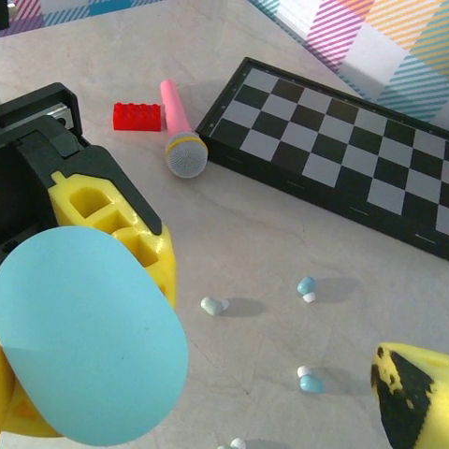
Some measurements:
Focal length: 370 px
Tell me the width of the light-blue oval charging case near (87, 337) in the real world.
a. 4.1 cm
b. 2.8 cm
a

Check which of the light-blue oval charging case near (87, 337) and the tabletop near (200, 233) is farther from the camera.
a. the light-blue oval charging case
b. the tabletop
b

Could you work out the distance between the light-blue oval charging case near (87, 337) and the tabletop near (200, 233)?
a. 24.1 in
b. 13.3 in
b

